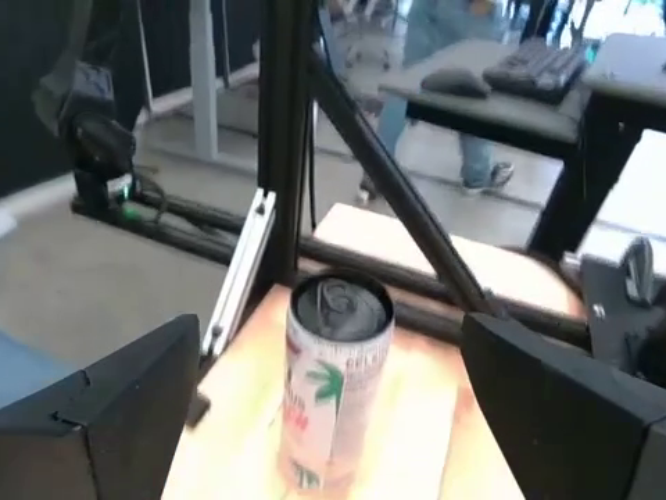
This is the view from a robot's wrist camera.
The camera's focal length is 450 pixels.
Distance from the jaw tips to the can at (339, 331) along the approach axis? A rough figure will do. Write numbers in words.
ten centimetres
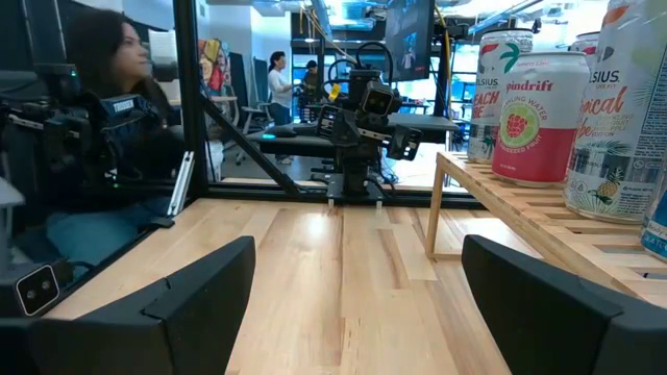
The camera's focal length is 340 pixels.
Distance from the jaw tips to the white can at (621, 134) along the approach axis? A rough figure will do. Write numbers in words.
twelve centimetres
